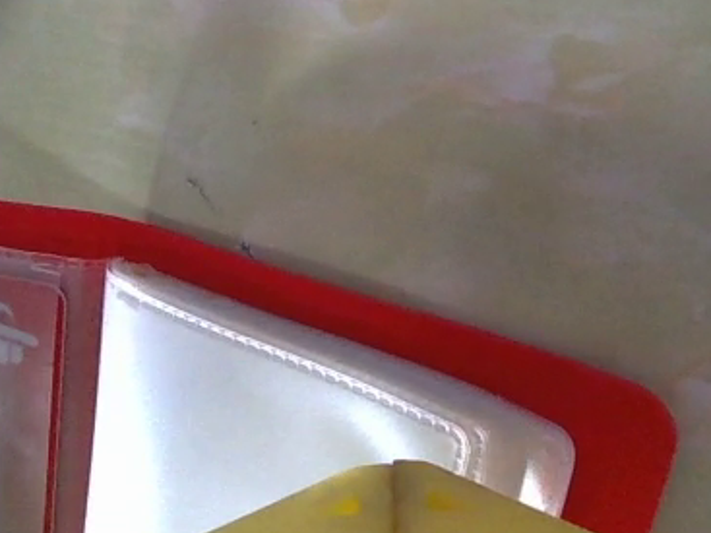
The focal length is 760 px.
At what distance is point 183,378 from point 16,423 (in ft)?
0.11

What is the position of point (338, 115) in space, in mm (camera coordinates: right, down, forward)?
(-2, -21, 103)

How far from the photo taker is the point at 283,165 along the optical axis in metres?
0.11

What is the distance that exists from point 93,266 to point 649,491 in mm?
85

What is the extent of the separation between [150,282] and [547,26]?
67 mm

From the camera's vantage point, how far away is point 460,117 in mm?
96

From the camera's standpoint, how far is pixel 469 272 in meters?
0.10

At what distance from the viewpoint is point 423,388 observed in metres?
0.10

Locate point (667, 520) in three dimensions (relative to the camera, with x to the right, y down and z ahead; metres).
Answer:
(0.040, 0.032, 0.097)

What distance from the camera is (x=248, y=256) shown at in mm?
114

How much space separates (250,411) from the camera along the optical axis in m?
0.11

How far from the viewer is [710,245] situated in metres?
0.09

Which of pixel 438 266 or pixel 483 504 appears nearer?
pixel 483 504

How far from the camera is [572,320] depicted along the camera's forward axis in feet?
0.32

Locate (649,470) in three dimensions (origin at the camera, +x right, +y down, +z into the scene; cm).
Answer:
(3.7, 2.5, 9.5)

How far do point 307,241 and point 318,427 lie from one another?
2.6 centimetres

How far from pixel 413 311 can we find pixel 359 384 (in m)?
0.01

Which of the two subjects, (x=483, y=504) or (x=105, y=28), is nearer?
(x=483, y=504)

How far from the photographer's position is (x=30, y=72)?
4.90 inches

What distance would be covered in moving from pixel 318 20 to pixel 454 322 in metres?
0.04
